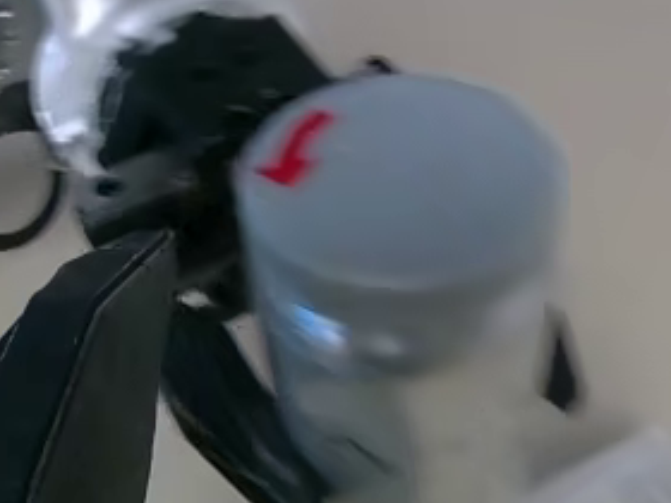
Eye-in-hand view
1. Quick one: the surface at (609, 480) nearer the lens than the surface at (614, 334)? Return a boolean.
True
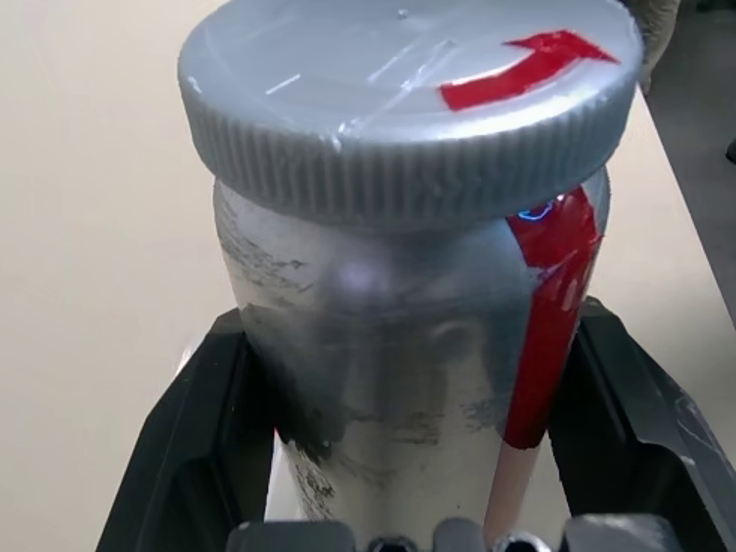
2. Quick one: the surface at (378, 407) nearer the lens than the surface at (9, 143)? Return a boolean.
True
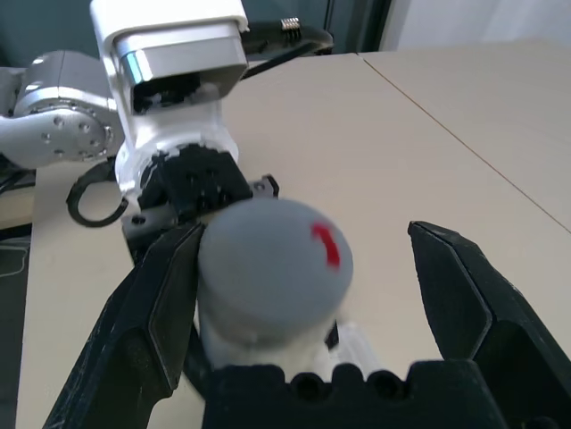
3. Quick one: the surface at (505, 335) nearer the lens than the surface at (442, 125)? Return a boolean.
True
